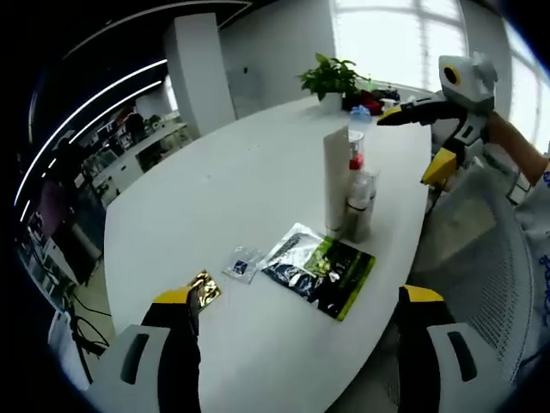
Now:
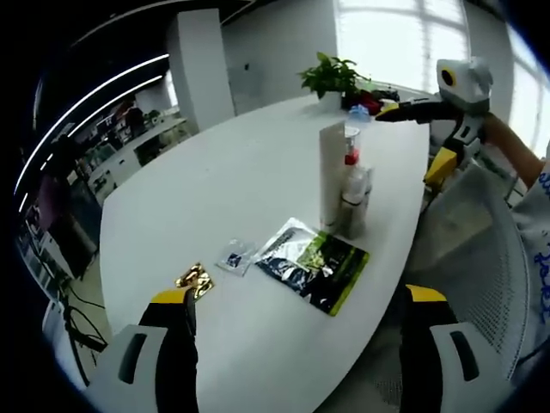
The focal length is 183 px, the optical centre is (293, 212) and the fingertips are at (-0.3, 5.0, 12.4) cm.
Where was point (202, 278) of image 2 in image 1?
[208, 285]
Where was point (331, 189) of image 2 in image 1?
[336, 195]
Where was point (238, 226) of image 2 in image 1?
[243, 233]
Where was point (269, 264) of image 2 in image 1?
[275, 271]
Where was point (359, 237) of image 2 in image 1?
[364, 241]
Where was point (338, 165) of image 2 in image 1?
[342, 171]
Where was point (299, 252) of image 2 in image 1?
[305, 258]
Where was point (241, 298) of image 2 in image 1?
[248, 305]
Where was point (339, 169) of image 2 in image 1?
[343, 175]
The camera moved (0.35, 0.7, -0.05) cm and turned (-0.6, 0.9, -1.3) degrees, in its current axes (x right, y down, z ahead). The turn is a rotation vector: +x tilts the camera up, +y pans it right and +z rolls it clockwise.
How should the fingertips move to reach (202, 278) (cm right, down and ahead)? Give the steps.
Match in image 1: (208, 285)
Lens distortion: too large to triangulate
Estimated depth ≈ 26.7 cm
Right of the camera ≈ -15.4 cm
Down from the camera ≈ 11.2 cm
From the fingertips = (right, down, depth) - fingertips = (-15.4, 11.2, 26.7) - (-0.3, 5.0, 12.4) = (-15.1, 6.2, 14.3) cm
Between the fingers? no
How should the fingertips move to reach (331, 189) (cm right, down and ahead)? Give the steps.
Match in image 1: (336, 195)
Lens distortion: small
Without the rotation = (336, 195) rotated by (0.6, -0.9, 1.3) degrees = (333, 194)
Parallax in y = 194 - 189 = 5 px, too small to triangulate
Estimated depth ≈ 24.0 cm
Right of the camera = (x - centre x) · depth / focal length = (331 - 293) · 24.0 / 183 = 5.0 cm
Down from the camera = (y - centre y) · depth / focal length = (189 - 212) · 24.0 / 183 = -3.0 cm
From the fingertips = (right, down, depth) - fingertips = (5.0, -3.0, 24.0) - (-0.3, 5.0, 12.4) = (5.3, -8.0, 11.6) cm
Between the fingers? no
